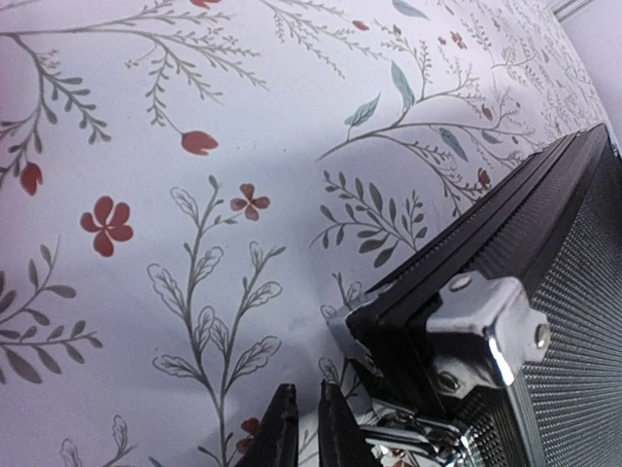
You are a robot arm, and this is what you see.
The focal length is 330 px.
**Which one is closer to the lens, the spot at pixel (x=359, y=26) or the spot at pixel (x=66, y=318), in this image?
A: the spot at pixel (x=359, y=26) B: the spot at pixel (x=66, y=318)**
B

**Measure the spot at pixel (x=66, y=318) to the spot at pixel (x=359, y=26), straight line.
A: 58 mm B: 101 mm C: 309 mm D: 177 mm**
D

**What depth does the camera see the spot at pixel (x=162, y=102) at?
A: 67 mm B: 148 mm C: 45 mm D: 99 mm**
D

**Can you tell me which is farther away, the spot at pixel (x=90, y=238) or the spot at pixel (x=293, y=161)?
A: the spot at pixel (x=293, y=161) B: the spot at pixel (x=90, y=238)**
A

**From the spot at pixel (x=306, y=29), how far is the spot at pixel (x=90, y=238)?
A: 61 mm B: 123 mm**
B

